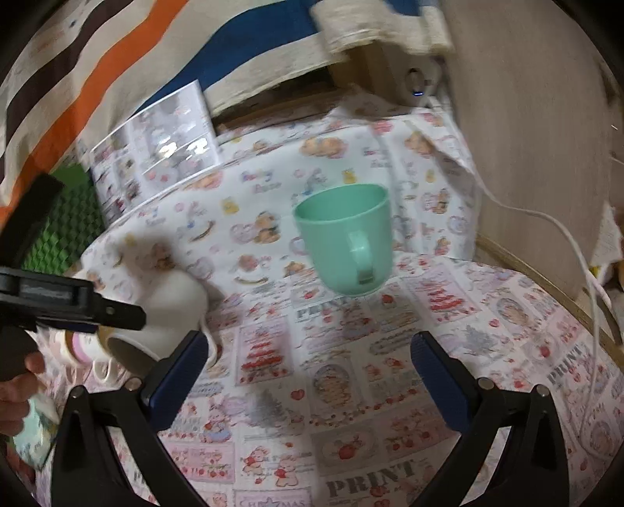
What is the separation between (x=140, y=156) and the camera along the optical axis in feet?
0.886

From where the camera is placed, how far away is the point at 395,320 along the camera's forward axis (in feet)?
0.629

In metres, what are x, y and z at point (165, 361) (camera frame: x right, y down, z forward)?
(-0.055, 0.037, 0.073)

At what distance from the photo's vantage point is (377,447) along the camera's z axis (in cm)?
11.0

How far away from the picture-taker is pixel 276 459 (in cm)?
11.8

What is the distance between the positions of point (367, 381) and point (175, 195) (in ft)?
0.822

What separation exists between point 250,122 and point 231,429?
36.7cm

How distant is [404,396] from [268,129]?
0.349 m

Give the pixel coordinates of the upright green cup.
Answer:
(346, 238)

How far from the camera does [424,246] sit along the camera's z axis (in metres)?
0.268

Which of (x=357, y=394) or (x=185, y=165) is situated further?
(x=185, y=165)

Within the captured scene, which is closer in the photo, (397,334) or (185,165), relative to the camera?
(397,334)

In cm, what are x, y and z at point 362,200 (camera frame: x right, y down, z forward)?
(5.5, -6.6, 24.4)

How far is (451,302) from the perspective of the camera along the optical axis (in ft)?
0.617

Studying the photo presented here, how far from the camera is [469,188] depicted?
0.247 m

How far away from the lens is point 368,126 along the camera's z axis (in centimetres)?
22.1

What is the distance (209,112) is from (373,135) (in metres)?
0.238

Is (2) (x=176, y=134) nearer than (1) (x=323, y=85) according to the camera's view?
Yes
